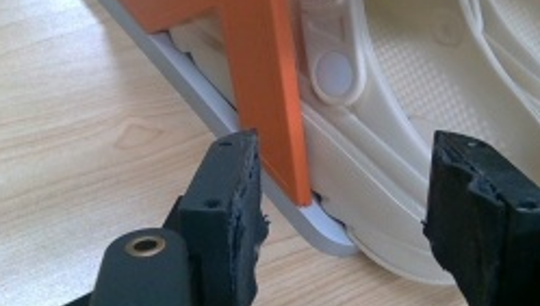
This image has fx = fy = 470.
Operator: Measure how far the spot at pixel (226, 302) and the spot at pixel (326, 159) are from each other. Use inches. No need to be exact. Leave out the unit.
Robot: 4
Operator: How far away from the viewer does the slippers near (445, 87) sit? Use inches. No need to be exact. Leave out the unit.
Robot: 8
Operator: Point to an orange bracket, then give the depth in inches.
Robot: (263, 33), 7 inches
